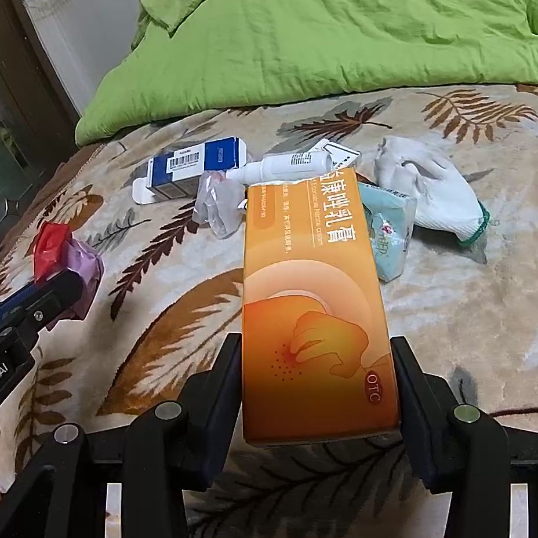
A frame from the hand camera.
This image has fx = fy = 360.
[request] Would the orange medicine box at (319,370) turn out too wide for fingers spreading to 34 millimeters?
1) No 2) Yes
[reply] 2)
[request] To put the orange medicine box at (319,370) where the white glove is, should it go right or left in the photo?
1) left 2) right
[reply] 2)
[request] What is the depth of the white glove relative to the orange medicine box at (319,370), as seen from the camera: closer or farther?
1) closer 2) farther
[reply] 2)
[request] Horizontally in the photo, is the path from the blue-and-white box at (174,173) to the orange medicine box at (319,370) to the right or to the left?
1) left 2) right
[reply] 2)
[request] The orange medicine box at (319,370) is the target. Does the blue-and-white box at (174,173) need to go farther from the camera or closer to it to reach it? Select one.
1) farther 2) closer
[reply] 2)
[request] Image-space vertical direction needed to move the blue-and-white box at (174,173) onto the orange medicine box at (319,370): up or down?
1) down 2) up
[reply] 1)
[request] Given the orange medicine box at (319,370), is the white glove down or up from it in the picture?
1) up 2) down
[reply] 1)
